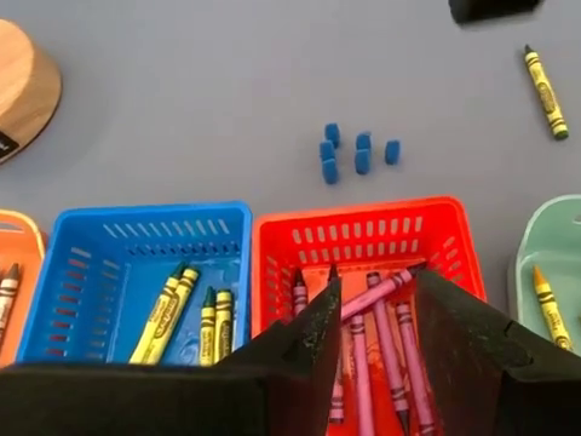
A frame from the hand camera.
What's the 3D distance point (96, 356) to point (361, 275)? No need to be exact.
~0.17m

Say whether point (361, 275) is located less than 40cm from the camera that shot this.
yes

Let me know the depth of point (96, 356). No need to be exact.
~0.25m

